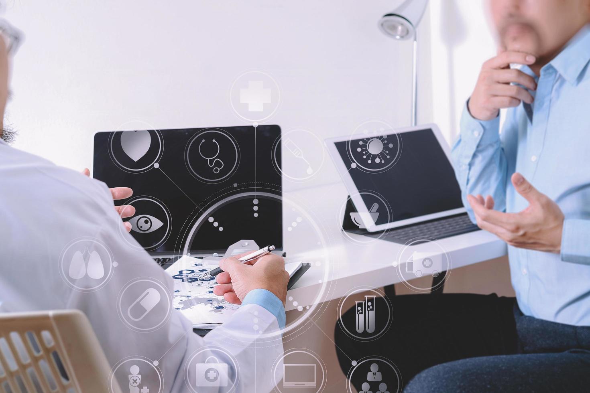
**Question:** For this image, is the spot at pixel 442,268 less than 2000 millimeters away from the camera?
**Answer:** Yep

**Question:** Range to the pen at 243,259? Answer in a sentence.
**Answer:** The camera sees the pen at 243,259 at a depth of 955 millimeters.

**Question:** how far the laptop keyboard at 430,229 from the white tablet at 397,176
Answer in a sentence.
**Answer:** The real-world distance between the laptop keyboard at 430,229 and the white tablet at 397,176 is approximately 111 millimeters.

**Question:** Estimate the distance that separates the spot at pixel 397,240 and the pen at 243,259. Answer in a sentence.
**Answer:** The distance of the spot at pixel 397,240 from the pen at 243,259 is about 270 millimeters.

